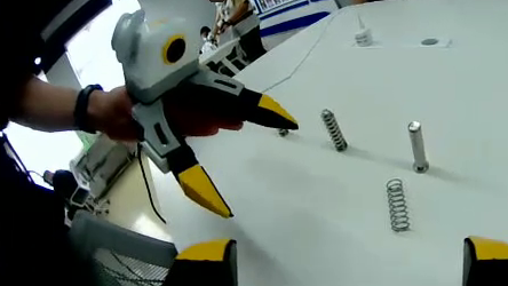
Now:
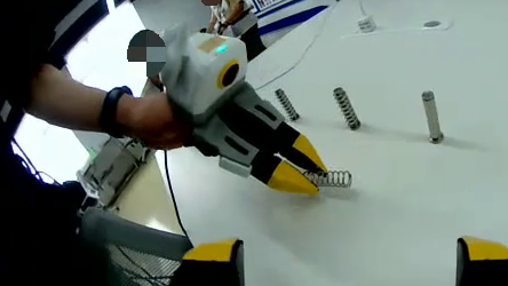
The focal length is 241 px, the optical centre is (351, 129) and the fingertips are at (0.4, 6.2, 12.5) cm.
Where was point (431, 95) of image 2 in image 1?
[419, 127]
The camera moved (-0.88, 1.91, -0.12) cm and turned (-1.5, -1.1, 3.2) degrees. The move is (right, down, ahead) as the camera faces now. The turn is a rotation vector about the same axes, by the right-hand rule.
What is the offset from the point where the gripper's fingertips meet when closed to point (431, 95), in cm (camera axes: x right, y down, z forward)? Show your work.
Match in image 1: (419, 127)
Lens distortion: small
Corrected for the turn = (419, 127) rotated by (1.5, 1.1, -3.2) degrees = (424, 117)
Parallax in y = 117 − 95 = 22 px
Pixels from centre = 117 − 129 = -12 px
Depth = (focal length × move down − pixels from centre × move ahead) / parallax = (241 × 1.91 − (-12) × (-0.12)) / 22 = (460.31 − 1.44) / 22 = 458.87 / 22 = 20.9 cm
Right of the camera ≈ 7.3 cm
Down from the camera ≈ -3.1 cm
Offset = (right, down, depth) − fingertips = (7.3, -3.1, 20.9) − (0.4, 6.2, 12.5) = (6.9, -9.3, 8.4) cm
Between the fingers? no
